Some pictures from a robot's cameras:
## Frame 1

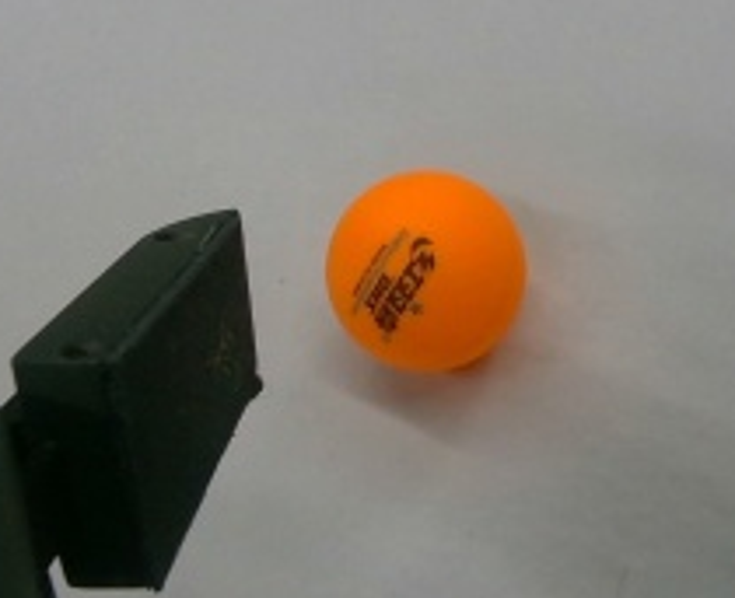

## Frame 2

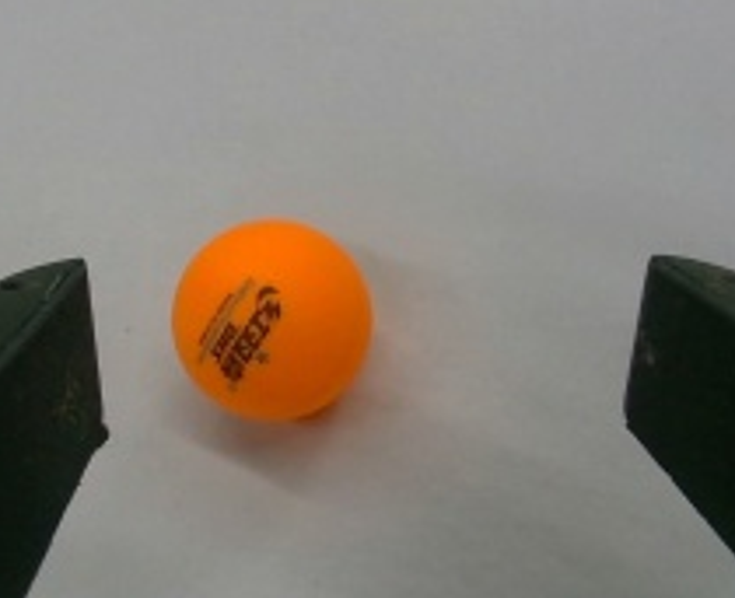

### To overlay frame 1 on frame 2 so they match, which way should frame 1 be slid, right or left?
Left.

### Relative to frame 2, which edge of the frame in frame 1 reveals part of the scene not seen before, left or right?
Left.

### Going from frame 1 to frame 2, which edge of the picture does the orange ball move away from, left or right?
Right.

